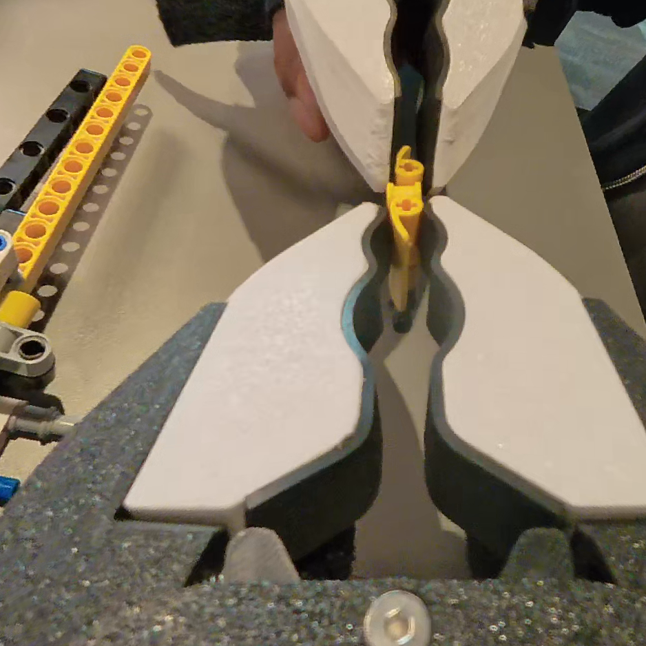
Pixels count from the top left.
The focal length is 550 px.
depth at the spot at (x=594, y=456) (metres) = 0.067
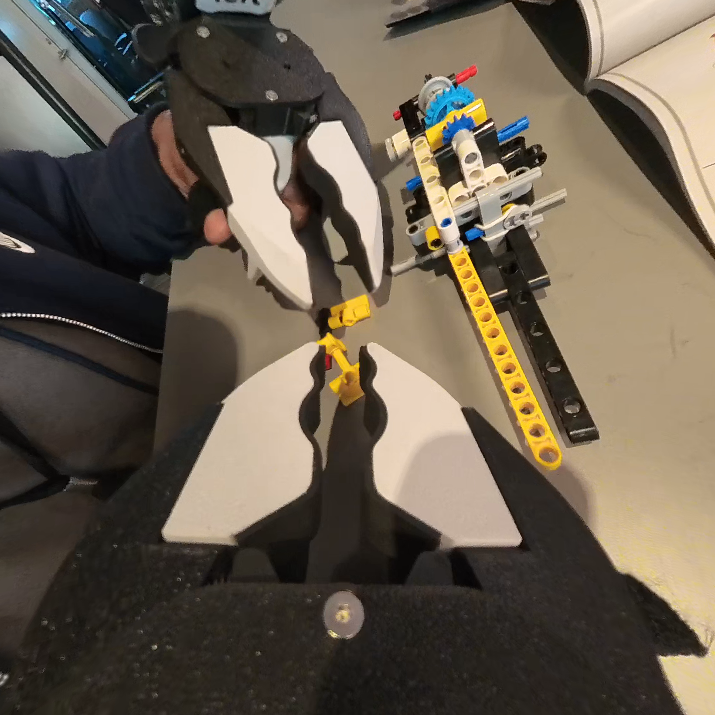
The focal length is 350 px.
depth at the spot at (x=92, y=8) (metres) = 2.979
